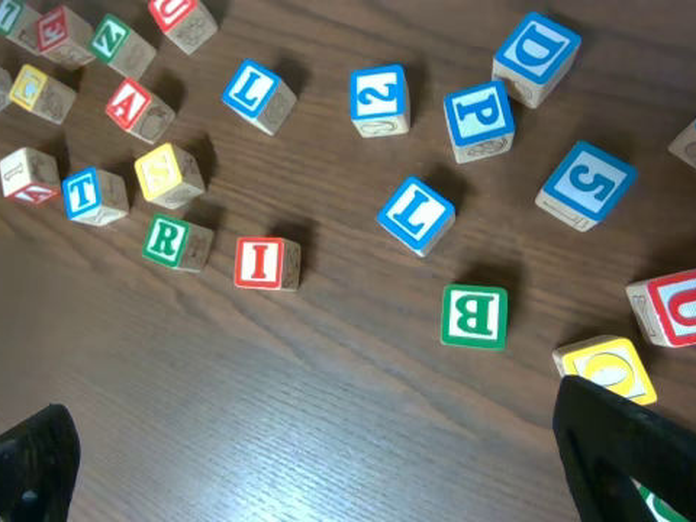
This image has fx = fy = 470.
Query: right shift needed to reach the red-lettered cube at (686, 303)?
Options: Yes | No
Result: Yes
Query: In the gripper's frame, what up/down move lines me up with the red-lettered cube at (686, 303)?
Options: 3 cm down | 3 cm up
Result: 3 cm down
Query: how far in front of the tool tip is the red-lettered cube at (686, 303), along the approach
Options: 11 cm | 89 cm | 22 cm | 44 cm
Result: 11 cm
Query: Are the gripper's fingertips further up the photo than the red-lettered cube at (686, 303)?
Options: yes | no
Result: no
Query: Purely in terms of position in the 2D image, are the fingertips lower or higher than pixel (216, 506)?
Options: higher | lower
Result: higher
